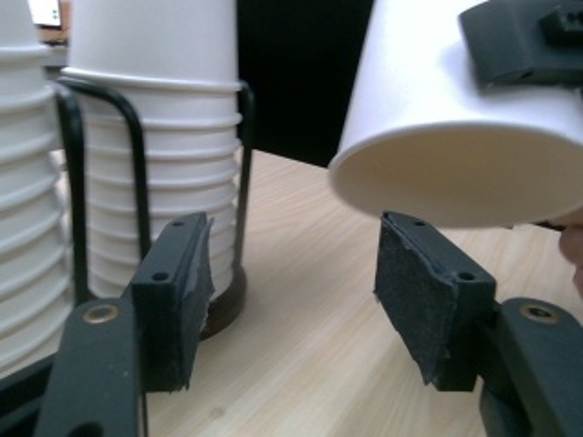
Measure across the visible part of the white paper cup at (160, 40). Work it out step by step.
Actual size ≈ 7.4 cm
Opposite edges: (71, 40), (235, 40)
Size in pixels = 235 − 71 = 164 px
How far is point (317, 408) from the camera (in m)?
0.178
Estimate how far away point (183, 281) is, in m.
0.080
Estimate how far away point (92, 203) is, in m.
0.191
